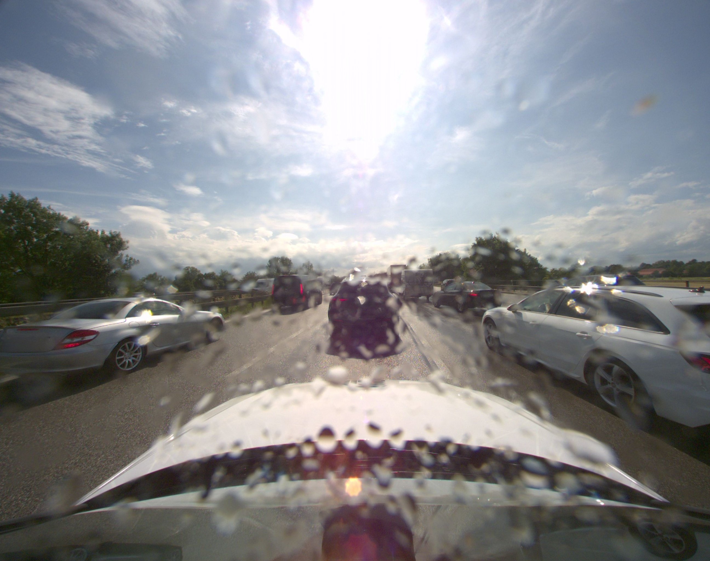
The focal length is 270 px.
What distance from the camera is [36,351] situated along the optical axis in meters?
3.66

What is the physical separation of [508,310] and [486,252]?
40.6 metres

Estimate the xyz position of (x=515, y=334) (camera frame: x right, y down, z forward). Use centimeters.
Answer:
(283, 99, 485)

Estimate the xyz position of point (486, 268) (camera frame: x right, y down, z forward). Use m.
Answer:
(21.34, -1.75, 44.81)

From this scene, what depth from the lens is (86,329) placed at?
4.06 metres

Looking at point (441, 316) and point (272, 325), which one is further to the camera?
point (441, 316)

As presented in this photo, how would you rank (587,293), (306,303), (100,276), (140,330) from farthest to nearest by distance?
(100,276), (306,303), (140,330), (587,293)

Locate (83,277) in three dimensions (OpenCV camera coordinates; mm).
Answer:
(-28760, -174, 27600)

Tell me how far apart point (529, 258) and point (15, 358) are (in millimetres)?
49330

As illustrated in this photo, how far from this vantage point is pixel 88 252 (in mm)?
25749

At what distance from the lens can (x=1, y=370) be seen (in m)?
3.52

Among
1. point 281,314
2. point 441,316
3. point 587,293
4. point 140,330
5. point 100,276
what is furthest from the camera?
point 100,276

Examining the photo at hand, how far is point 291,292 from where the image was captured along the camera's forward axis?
14.1 metres

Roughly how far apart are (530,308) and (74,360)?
23.4ft

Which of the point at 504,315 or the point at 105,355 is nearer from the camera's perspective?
the point at 105,355

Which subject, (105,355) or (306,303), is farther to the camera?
(306,303)

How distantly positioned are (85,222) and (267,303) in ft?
81.5

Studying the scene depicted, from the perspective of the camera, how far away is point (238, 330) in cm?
874

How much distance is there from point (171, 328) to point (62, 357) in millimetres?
1810

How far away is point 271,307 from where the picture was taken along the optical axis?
16.3 m

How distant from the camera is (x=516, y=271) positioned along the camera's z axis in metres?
41.6

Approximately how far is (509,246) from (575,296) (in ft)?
140

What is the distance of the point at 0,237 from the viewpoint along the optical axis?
2056 cm
